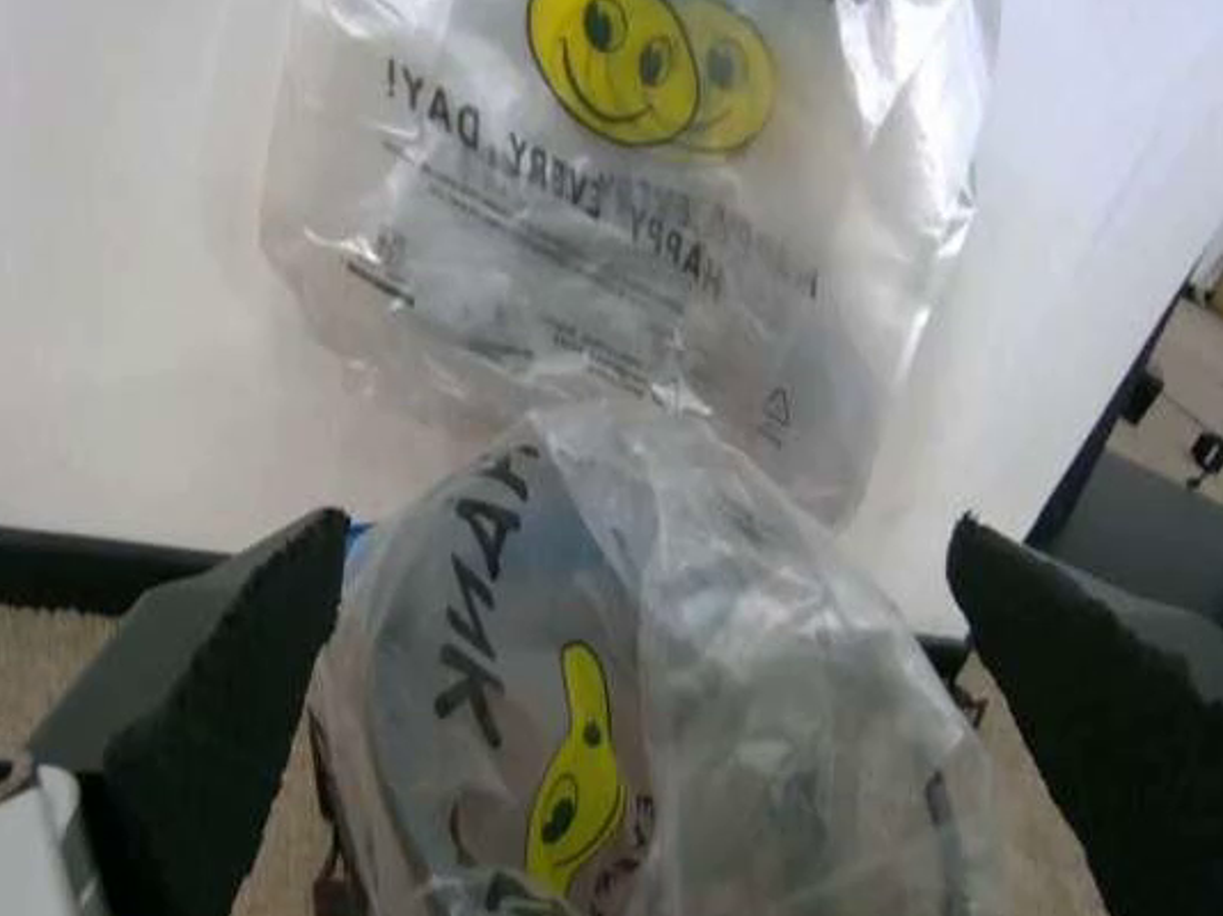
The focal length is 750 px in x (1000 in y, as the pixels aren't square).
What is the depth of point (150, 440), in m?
0.48
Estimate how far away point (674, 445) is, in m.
0.35
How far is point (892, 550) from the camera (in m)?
0.70
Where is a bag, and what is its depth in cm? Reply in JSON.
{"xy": [683, 195], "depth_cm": 44.0}
